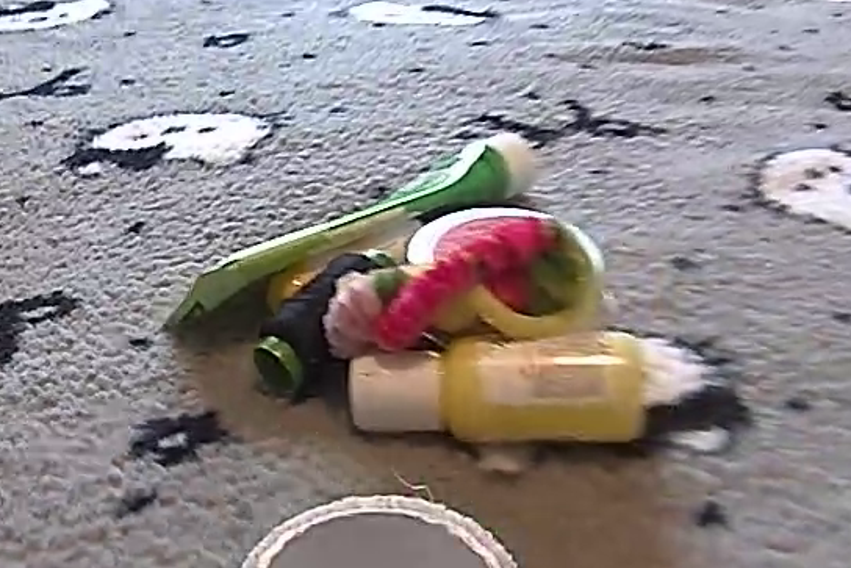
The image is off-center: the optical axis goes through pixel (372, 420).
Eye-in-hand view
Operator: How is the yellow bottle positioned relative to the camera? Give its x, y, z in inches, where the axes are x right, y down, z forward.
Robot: (2.1, 0.1, 10.1)
